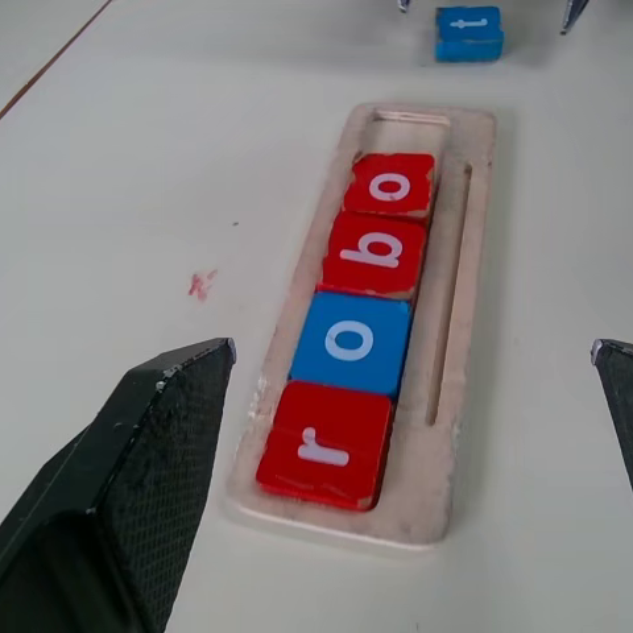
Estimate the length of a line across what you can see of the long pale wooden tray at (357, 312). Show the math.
Actual size ≈ 6.0 cm
Opposite edges: (285, 298), (471, 334)
Size in pixels = √((471 - 285)² + (334 - 298)²) = 189 px
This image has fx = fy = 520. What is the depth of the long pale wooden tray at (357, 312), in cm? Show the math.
Distance from the camera = focal length × actual size / size in pixels = 520 × 6.0 / 189 = 16.5 cm
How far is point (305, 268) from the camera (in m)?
0.174
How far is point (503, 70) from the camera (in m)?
0.227
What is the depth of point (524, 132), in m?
0.206
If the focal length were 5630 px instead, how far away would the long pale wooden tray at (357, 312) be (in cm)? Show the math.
Distance from the camera = focal length × actual size / size in pixels = 5630 × 6.0 / 189 = 178.7 cm
